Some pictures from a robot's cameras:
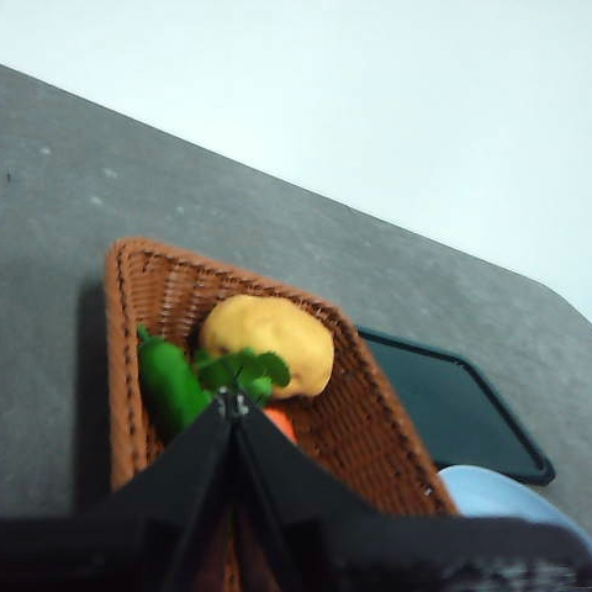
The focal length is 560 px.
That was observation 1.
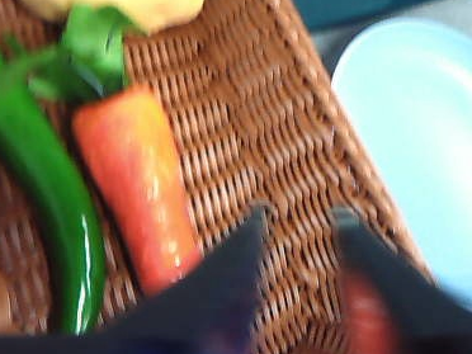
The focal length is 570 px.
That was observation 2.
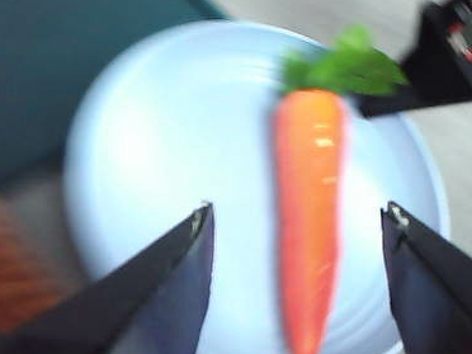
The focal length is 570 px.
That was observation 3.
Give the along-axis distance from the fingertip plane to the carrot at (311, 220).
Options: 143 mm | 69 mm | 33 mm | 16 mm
143 mm
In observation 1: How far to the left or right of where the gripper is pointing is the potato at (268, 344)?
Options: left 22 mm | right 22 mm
right 22 mm
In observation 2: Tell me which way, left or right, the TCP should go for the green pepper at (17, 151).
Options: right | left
left
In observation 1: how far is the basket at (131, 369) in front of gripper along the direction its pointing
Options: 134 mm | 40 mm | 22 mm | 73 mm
134 mm
